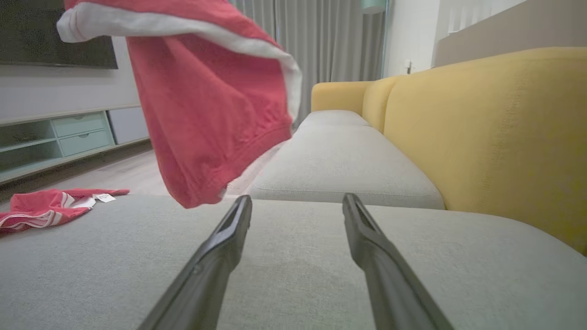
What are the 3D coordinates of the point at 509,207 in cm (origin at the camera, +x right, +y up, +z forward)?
(47.8, -5.3, 48.3)

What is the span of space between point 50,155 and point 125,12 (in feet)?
7.415

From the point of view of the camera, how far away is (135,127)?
2.290 meters

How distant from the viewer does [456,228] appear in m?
0.365

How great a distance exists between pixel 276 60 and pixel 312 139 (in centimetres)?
86.0

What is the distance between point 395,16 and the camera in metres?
2.540

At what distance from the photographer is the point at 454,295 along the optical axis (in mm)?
240

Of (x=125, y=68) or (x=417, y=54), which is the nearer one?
(x=417, y=54)

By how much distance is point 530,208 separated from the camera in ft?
1.543

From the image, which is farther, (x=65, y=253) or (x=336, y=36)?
(x=336, y=36)

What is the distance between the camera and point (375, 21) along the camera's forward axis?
3.079 meters

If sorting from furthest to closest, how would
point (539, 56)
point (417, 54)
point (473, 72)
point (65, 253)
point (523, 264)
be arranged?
point (417, 54), point (473, 72), point (539, 56), point (65, 253), point (523, 264)

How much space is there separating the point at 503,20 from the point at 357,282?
1.207 metres

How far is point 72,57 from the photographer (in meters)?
1.879

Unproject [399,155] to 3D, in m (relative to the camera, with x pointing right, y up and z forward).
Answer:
(0.398, 0.106, 0.850)

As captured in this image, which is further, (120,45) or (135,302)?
(120,45)

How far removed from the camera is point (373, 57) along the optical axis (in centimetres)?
324.2

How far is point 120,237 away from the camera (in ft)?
1.156

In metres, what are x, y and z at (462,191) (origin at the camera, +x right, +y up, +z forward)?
(0.424, -0.021, 0.560)

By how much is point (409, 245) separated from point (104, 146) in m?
2.547

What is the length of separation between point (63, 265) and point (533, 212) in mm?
859

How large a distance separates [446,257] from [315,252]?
17.4 cm

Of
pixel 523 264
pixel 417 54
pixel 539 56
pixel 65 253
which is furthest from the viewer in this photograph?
pixel 417 54
